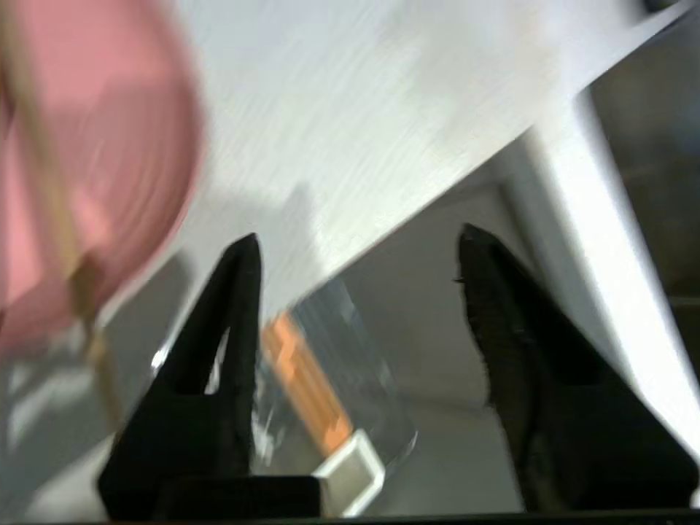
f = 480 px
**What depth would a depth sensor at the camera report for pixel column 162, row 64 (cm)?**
Around 20.9cm

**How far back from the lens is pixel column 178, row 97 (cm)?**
Around 21.1cm

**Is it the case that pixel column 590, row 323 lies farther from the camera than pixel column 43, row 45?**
Yes

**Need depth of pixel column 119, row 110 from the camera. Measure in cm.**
Around 20.6cm

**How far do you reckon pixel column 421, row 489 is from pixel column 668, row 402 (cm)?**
Around 30.4cm

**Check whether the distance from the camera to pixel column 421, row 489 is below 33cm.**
No

